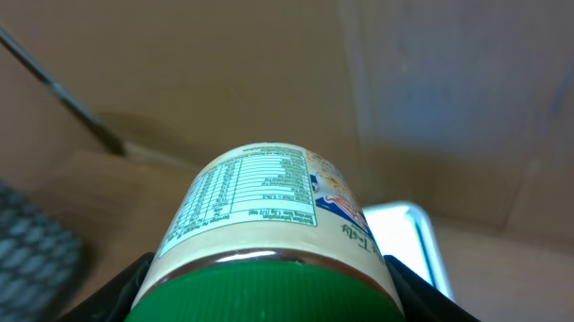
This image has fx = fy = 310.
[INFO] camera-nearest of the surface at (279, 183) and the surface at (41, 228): the surface at (279, 183)
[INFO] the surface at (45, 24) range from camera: 41.0 cm
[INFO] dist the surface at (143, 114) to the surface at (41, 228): 21.6 cm
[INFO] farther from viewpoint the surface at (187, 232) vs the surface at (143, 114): the surface at (143, 114)
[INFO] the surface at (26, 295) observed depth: 38.5 cm
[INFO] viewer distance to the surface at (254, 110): 36.1 cm
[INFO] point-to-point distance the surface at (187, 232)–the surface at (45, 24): 50.3 cm
